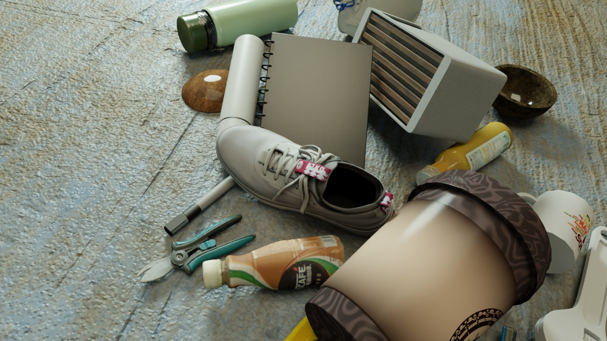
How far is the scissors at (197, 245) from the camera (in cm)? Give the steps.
Edges: (136, 275), (240, 219)
Real size across the view ≈ 14.8 cm
Apparent size = √((240 − 136)² + (275 − 219)²) = 118 px
Focal length ≈ 440 px
Depth = focal length × real size ÷ apparent size = 440 × 14.8 ÷ 118 = 55.2 cm
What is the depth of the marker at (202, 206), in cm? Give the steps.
Edges: (166, 232), (232, 178)
Real size across the view ≈ 11.7 cm
Apparent size = √((232 − 166)² + (232 − 178)²) = 85 px
Depth = focal length × real size ÷ apparent size = 440 × 11.7 ÷ 85 = 60.6 cm
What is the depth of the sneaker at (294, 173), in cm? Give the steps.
Edges: (216, 149), (394, 210)
Real size across the view ≈ 24.2 cm
Apparent size = √((394 − 216)² + (210 − 149)²) = 188 px
Depth = focal length × real size ÷ apparent size = 440 × 24.2 ÷ 188 = 56.6 cm
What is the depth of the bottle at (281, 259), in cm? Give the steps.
Edges: (202, 275), (344, 258)
Real size across the view ≈ 17.0 cm
Apparent size = √((344 − 202)² + (275 − 258)²) = 143 px
Depth = focal length × real size ÷ apparent size = 440 × 17.0 ÷ 143 = 52.3 cm
